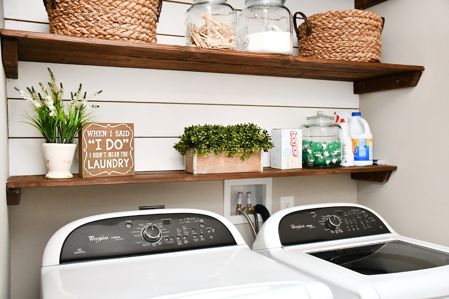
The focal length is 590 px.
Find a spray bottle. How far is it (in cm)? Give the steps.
Pixel: (346, 145)
Edge pixels: (344, 118), (348, 166)
Apparent size = √((348 − 344)² + (166 − 118)²) = 48 px
True size ≈ 22.7 cm
Distance = focal length × true size / apparent size = 590 × 22.7 / 48 = 279.0 cm
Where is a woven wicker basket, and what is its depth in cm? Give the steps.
Pixel: (341, 35)
Edge pixels: (297, 34), (381, 38)
Apparent size = √((381 − 297)² + (38 − 34)²) = 84 px
True size ≈ 37.4 cm
Distance = focal length × true size / apparent size = 590 × 37.4 / 84 = 262.7 cm
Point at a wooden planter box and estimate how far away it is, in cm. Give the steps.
Pixel: (223, 164)
Edge pixels: (185, 164), (263, 164)
Apparent size = 263 − 185 = 78 px
True size ≈ 32.9 cm
Distance = focal length × true size / apparent size = 590 × 32.9 / 78 = 248.9 cm
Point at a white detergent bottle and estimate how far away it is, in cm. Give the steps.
Pixel: (361, 140)
Edge pixels: (356, 112), (365, 166)
Apparent size = √((365 − 356)² + (166 − 112)²) = 55 px
True size ≈ 25.9 cm
Distance = focal length × true size / apparent size = 590 × 25.9 / 55 = 277.8 cm
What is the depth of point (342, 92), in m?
3.010
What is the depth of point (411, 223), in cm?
275.0
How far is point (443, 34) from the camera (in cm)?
258.2
